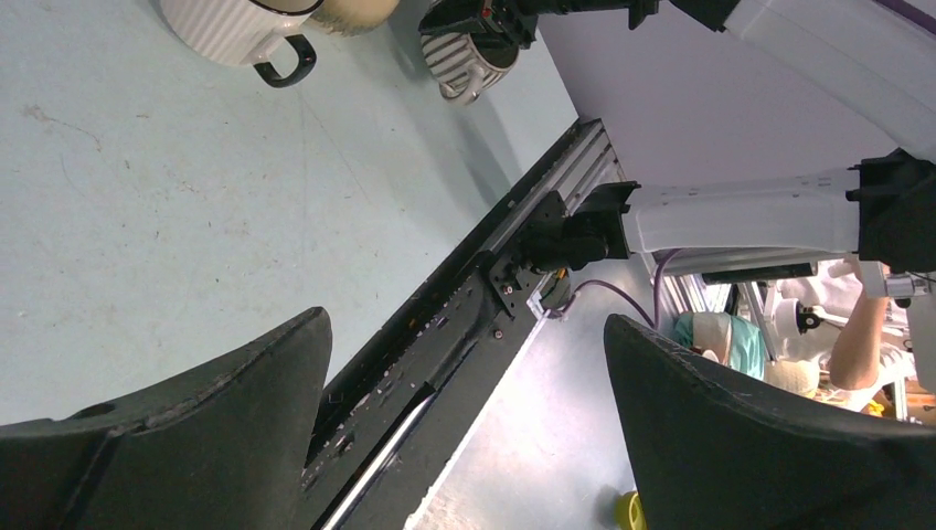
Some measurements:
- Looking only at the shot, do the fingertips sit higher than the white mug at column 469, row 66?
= no
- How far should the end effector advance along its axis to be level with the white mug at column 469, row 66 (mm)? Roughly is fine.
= 377
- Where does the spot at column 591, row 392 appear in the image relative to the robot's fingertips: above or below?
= below
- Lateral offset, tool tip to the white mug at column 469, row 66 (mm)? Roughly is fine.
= 2 to the right
